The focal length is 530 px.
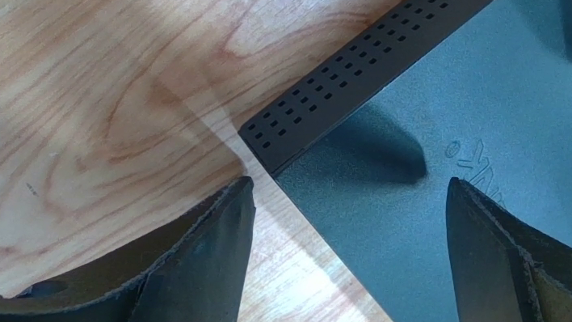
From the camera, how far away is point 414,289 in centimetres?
17.6

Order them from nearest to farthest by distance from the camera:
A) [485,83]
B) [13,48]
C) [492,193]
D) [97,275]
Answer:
[97,275], [13,48], [485,83], [492,193]

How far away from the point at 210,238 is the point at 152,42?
0.158ft

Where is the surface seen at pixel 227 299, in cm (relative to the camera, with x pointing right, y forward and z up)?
(-1.3, 12.3, -3.1)

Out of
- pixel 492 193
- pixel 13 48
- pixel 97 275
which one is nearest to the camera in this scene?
pixel 97 275

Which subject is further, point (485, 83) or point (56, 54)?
point (485, 83)

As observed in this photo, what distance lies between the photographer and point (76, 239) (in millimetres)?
142

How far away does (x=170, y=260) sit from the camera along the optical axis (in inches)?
3.58

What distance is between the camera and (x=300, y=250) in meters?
0.18

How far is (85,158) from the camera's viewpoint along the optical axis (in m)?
0.13

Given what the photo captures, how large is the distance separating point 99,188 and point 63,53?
36mm

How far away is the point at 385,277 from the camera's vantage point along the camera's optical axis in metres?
0.17

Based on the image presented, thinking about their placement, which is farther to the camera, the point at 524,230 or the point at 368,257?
the point at 368,257

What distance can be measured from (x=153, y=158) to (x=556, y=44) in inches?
4.72

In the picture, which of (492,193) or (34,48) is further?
(492,193)

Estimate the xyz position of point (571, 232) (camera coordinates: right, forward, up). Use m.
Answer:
(0.117, 0.204, -0.030)

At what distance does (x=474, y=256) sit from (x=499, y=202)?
0.231ft

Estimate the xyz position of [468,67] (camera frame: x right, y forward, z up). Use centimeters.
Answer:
(5.0, 13.7, 2.5)

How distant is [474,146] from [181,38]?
0.09 meters

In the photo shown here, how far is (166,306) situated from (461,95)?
0.10 meters

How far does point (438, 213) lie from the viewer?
0.534ft

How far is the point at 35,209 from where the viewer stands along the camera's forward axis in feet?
0.44

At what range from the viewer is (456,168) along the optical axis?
0.15 meters
